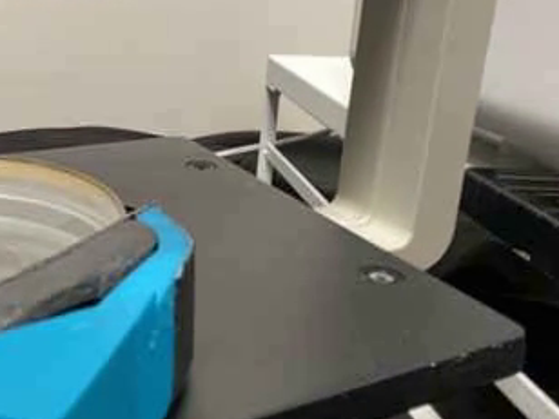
Estimate how far from the lens the microscope stage @ (x=313, y=321) is. (in millimeters)

approx. 212 mm

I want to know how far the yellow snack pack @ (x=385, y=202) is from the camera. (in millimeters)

no yellow snack pack in view

How far from the camera would you say the surface at (x=411, y=289) is (millimeters)?

approx. 238 mm

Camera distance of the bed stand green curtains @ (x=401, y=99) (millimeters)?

bed stand green curtains not found

